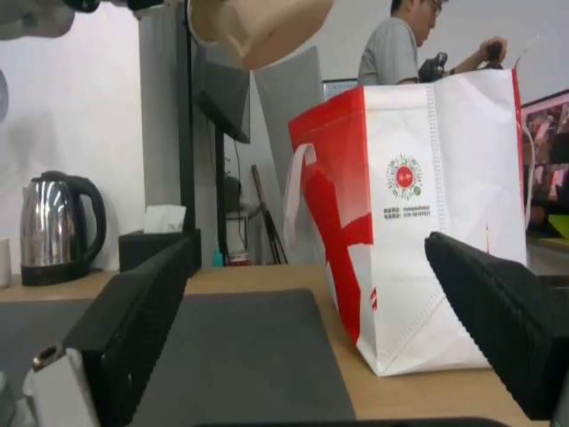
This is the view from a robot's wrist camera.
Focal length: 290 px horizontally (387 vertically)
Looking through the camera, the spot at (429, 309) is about 37 cm away.
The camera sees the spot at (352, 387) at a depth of 37 cm.
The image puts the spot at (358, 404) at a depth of 34 cm.
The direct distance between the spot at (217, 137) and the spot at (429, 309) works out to 136 cm.
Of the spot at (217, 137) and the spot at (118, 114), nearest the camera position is the spot at (118, 114).
